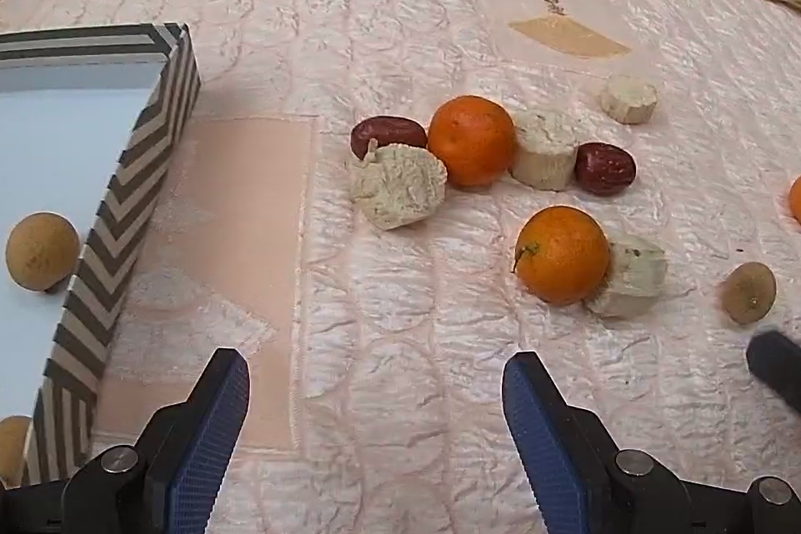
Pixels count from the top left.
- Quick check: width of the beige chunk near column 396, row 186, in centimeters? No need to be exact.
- approximately 4 cm
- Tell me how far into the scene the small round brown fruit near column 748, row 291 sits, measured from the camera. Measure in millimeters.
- approximately 164 mm
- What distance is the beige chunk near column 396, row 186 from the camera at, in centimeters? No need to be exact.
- approximately 18 cm
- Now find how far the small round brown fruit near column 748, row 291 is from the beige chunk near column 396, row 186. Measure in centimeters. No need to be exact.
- approximately 15 cm
